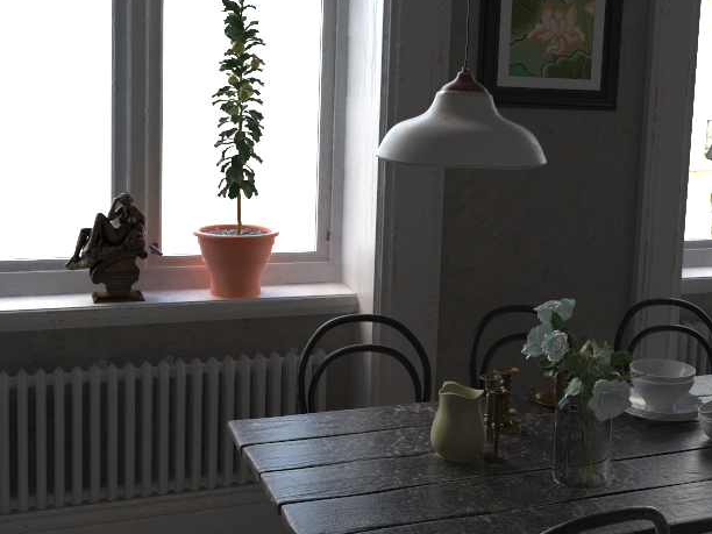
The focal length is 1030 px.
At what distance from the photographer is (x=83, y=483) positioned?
11.0 feet

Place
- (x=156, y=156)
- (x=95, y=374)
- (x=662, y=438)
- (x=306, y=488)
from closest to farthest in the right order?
(x=306, y=488), (x=662, y=438), (x=95, y=374), (x=156, y=156)

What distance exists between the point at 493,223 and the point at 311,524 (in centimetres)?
147

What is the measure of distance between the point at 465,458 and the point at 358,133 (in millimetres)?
1292

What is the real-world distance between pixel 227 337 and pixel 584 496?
147 centimetres

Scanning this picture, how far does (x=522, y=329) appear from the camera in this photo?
3.46m

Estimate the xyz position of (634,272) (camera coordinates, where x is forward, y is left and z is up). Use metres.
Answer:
(3.54, -0.97, -0.02)

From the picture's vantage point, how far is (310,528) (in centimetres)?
213

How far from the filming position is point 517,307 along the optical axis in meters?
3.27

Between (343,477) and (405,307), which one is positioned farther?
(405,307)

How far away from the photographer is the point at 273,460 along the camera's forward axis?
8.16 ft

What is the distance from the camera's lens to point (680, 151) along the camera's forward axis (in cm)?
348

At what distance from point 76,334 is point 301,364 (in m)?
0.72

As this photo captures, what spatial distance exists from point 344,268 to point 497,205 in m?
0.58

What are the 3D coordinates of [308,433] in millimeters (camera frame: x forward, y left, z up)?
(2660, 114, -416)

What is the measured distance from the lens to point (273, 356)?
11.0 feet

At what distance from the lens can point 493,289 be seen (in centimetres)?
340

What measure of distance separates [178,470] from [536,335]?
4.69 ft

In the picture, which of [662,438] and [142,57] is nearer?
[662,438]

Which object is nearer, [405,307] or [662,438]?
[662,438]

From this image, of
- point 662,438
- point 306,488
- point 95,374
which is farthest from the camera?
point 95,374

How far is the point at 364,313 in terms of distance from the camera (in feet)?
11.0

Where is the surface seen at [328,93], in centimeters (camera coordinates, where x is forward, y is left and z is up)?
(351, 9, 59)
